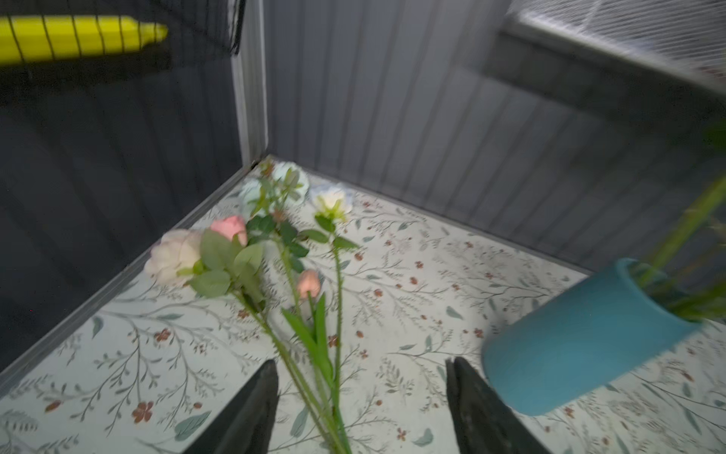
A crop window is centered on the blue vase. To re-center it on the peach bloom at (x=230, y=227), which way should it slide, left or right? Return JSON.

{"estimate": "left"}

Viewing this photo the right way up, on which side of the blue vase does the peach bloom appear: left or right? Return JSON.

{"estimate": "left"}

Using a heat-style depth colormap where near is light and far is dark, would the blue vase or the peach bloom be the darker patch? Answer the peach bloom or the blue vase. Return JSON.

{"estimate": "the peach bloom"}

